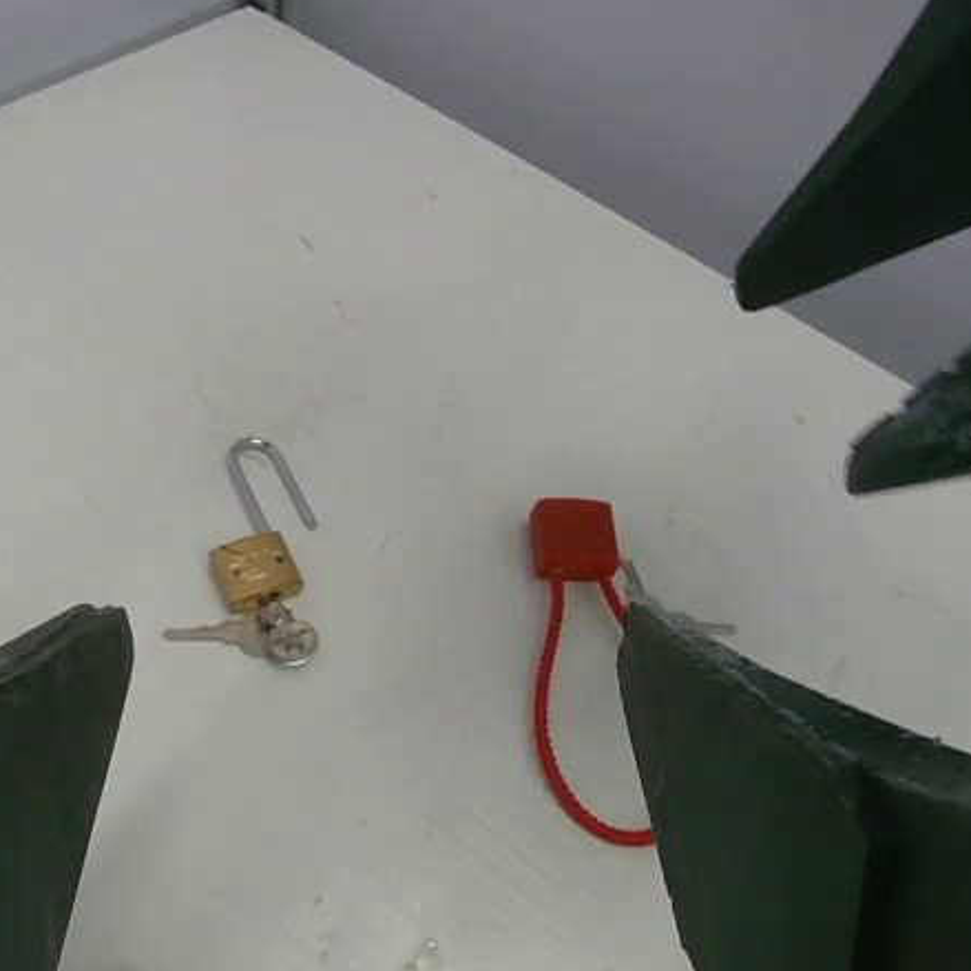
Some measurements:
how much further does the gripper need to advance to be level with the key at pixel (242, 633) 10 cm
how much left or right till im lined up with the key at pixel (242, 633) Left by 5 cm
